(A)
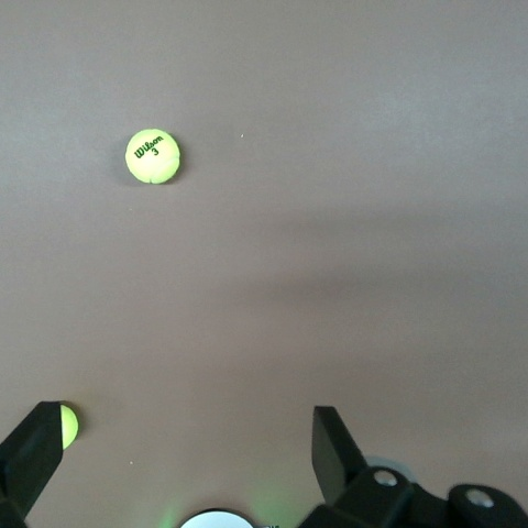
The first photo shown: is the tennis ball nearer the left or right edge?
left

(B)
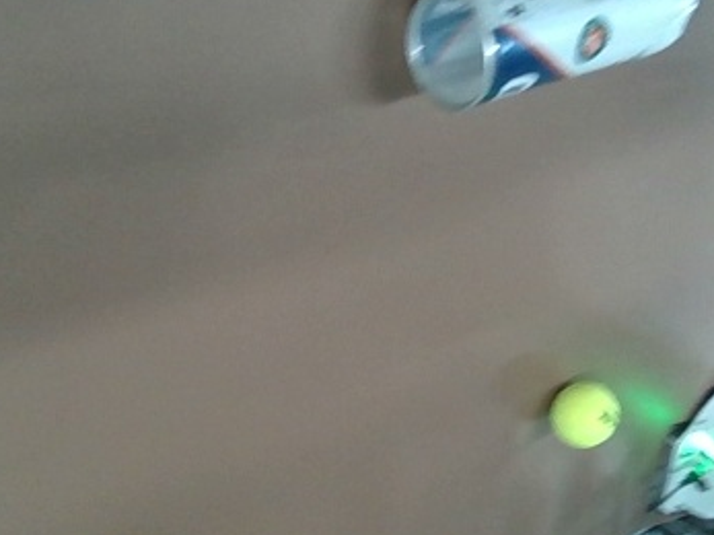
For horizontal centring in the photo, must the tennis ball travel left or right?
left

